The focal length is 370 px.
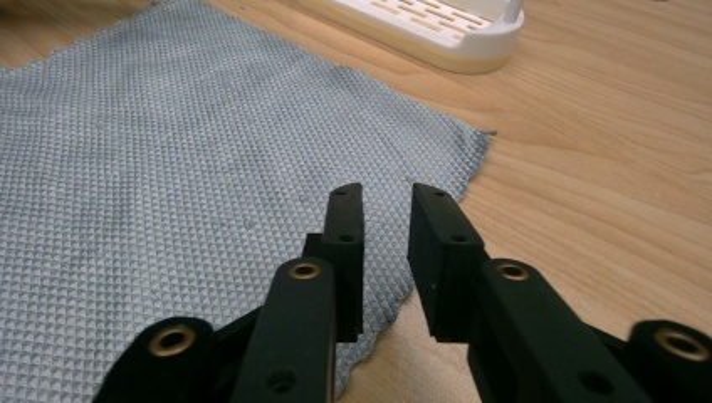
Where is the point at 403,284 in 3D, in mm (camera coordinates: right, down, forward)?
(18, 31, 135)

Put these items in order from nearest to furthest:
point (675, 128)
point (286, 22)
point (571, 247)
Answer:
point (571, 247) < point (675, 128) < point (286, 22)

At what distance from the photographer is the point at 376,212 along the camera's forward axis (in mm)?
152

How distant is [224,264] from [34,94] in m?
0.144

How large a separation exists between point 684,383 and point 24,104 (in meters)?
0.253

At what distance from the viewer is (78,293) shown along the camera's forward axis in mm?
127

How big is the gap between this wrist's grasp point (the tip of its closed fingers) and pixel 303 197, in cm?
5.4

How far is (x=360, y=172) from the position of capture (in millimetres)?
165

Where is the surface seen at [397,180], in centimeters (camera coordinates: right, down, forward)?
(1.9, -0.9, 16.3)

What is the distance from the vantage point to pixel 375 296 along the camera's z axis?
132mm

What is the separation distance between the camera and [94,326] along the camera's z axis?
0.121m

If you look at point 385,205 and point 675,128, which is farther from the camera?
point 675,128

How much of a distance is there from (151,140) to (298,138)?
2.67 inches

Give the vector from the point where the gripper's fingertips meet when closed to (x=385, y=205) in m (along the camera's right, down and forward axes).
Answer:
(0.004, -0.005, 0.042)

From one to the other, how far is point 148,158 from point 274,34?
0.123 metres

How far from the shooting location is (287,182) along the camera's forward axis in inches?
6.31

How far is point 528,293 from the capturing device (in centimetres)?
6.4

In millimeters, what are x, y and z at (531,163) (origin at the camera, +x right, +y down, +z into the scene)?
(85, -18, 176)

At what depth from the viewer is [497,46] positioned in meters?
0.209

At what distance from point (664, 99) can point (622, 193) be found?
9.5 centimetres

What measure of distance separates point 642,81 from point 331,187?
0.212 m

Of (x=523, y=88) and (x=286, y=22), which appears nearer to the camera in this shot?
(x=523, y=88)

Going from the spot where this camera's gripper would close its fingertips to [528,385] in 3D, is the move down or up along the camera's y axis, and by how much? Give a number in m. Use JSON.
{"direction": "down", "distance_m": 0.020}

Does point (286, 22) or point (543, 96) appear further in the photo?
point (286, 22)

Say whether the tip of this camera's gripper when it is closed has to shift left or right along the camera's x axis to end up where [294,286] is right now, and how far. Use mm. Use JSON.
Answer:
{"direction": "left", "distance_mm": 20}

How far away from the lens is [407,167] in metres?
0.168

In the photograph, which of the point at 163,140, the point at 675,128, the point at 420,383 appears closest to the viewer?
the point at 420,383
